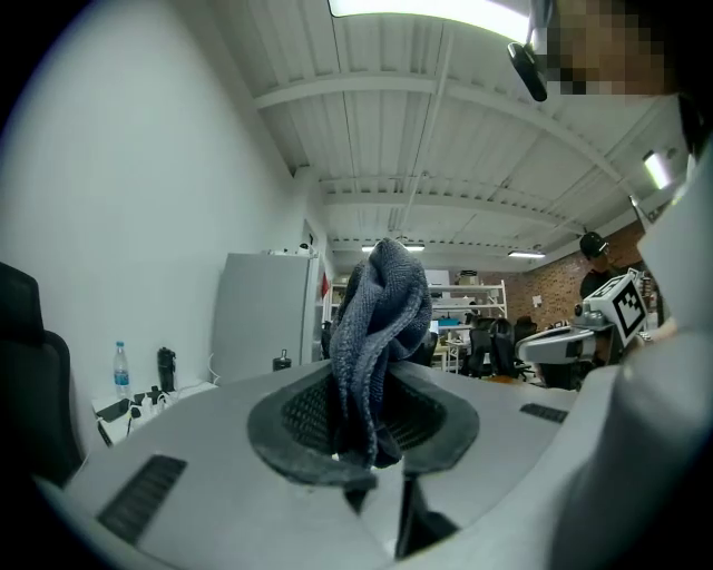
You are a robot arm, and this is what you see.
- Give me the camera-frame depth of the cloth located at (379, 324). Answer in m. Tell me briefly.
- Maybe 0.09 m.
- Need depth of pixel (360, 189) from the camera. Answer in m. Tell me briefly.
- Around 2.22 m.
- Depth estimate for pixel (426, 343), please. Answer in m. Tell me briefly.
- Pixel (426, 343) sits about 1.58 m away.
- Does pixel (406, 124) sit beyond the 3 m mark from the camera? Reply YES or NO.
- NO
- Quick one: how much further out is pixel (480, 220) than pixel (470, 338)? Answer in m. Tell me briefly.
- It's 0.48 m farther away.
